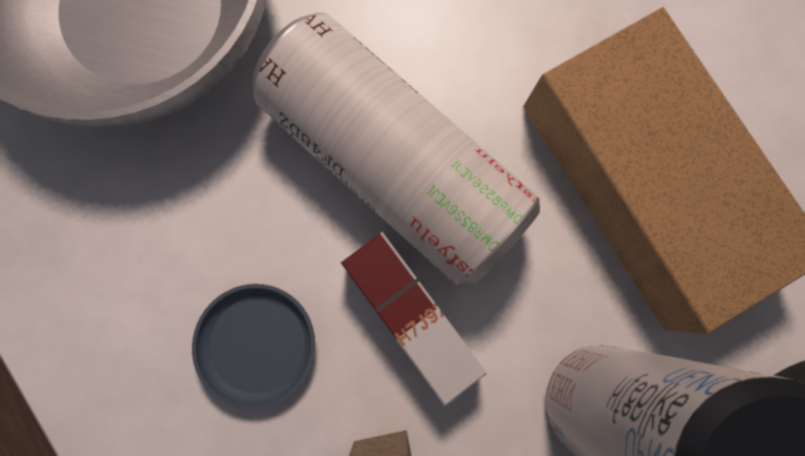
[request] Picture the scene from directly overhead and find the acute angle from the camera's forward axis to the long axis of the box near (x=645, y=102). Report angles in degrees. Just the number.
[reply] 30
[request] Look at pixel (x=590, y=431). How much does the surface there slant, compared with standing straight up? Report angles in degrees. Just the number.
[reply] 0
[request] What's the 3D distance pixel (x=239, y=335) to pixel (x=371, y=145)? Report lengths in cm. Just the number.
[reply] 11
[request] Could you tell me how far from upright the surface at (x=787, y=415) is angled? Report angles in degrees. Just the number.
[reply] 90
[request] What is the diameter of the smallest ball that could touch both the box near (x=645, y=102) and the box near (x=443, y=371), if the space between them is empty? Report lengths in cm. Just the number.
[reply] 9
